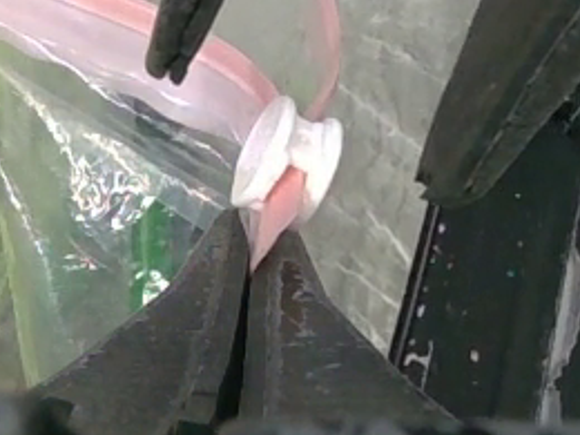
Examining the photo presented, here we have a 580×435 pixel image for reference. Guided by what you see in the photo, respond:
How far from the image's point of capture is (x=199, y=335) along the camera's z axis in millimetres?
95

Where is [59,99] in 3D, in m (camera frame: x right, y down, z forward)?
(-0.037, -0.019, 0.154)

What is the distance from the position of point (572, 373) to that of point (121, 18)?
33.0cm

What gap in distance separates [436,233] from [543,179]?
0.198ft

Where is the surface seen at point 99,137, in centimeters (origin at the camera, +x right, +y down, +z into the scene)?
(-3.0, -1.3, 15.4)

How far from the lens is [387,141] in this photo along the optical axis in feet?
1.504

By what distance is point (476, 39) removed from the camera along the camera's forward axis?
0.118 m

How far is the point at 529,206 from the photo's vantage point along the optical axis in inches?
17.79

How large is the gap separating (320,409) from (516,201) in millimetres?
388

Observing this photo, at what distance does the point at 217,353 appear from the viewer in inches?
3.61

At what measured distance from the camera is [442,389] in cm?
41.7

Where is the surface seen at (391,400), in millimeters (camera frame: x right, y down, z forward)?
(8, 15, 80)

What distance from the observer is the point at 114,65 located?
0.148m

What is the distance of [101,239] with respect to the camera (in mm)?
162

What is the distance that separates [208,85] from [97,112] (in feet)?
0.074

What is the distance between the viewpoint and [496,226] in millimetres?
447
